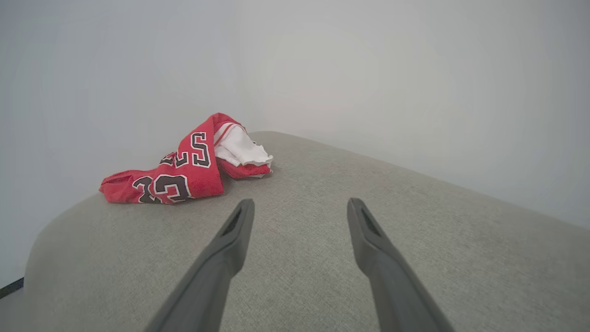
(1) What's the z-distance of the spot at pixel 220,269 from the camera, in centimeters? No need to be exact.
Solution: Around 7 cm
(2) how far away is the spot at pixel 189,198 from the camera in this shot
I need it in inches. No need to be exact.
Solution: Around 13 in
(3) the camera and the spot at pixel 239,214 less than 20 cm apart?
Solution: Yes
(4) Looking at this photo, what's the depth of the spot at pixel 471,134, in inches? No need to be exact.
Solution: Around 16 in
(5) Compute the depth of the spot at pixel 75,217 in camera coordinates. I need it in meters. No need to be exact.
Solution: Around 0.35 m
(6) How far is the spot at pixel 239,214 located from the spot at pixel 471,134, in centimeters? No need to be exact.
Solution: Around 47 cm
